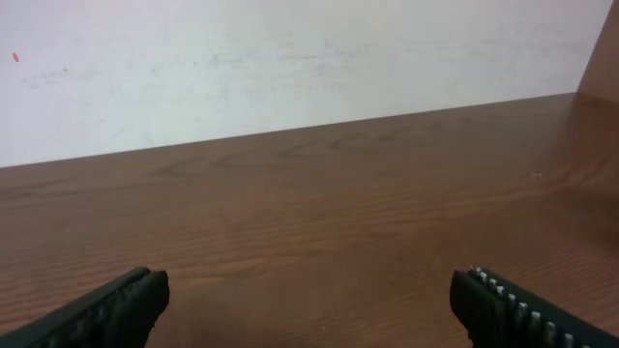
1. How long would a straight line from the surface at (x=256, y=206) to the surface at (x=269, y=197) be in cm? Digits only.
2.5
2. Checking: how far is the surface at (x=269, y=197) from my camera right now in cm? Digits only.
43.9
3. Please verify whether the lens is less than 100 cm from the surface at (x=143, y=62). Return a boolean.
True
4. does the surface at (x=223, y=28) exceed 30 cm in distance from the camera
Return a boolean.
True
5. Judging by depth only, is the surface at (x=209, y=221) nearer to the viewer than the surface at (x=379, y=312)? Return a boolean.
False
